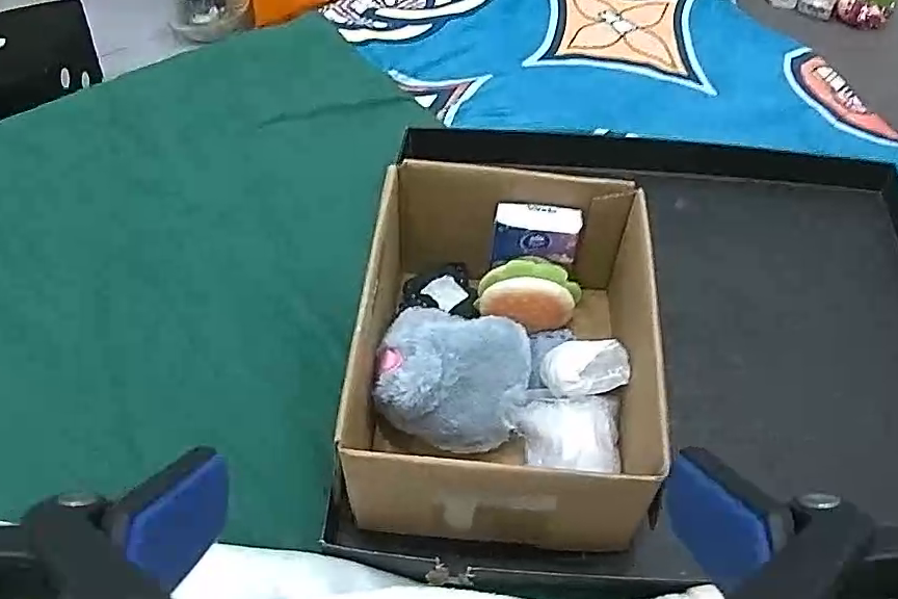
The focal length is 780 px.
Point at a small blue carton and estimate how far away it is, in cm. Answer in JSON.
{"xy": [535, 234], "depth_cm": 44.3}
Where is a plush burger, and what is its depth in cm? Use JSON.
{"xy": [528, 293], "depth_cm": 44.0}
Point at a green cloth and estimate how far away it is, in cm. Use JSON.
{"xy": [45, 288], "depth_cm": 51.9}
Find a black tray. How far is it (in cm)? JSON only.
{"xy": [793, 330], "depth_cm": 48.4}
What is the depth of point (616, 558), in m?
0.382
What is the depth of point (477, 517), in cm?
35.5
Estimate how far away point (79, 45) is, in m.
1.176
